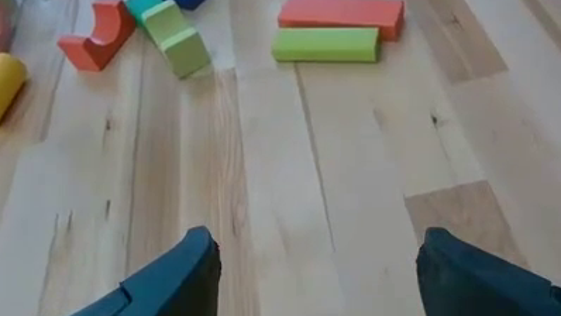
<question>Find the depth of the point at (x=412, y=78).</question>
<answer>304 mm</answer>
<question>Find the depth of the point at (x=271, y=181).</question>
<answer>279 mm</answer>
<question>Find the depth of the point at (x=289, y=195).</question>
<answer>270 mm</answer>
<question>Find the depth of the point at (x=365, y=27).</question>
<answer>326 mm</answer>
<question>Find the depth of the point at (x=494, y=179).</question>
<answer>247 mm</answer>
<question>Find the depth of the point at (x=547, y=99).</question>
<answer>270 mm</answer>
